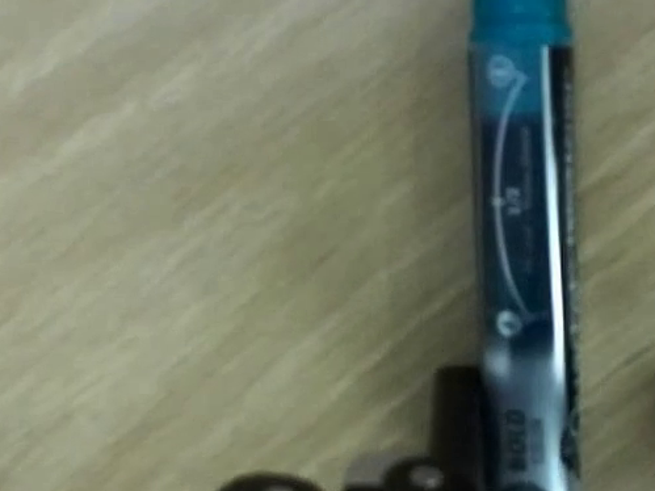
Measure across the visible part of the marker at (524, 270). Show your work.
Physical span ≈ 1.4 cm
Opposite edges: (477, 271), (573, 269)
Apparent span = √((573 - 477)² + (271 - 269)²) = 96 px
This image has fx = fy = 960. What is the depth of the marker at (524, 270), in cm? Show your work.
Distance = focal length · physical span / apparent span = 960 · 1.4 / 96 = 14.0 cm
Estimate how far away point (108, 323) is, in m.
0.155
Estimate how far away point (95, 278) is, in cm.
15.3
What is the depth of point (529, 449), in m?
0.143
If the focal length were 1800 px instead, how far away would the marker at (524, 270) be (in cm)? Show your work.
Distance = focal length · physical span / apparent span = 1800 · 1.4 / 96 = 26.2 cm
